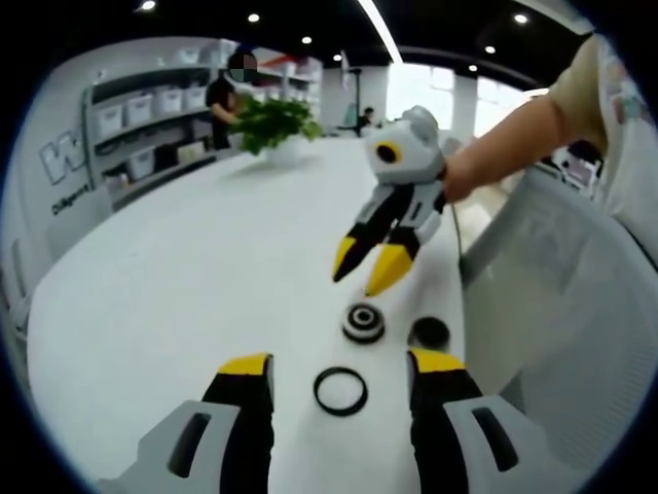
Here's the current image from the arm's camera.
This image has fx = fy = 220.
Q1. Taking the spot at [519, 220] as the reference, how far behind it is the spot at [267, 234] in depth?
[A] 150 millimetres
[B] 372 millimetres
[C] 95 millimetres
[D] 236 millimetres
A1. [A]

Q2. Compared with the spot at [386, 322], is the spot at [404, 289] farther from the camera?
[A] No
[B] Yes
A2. [B]

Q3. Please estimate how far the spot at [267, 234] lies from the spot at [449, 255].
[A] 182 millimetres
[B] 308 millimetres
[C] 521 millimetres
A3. [B]

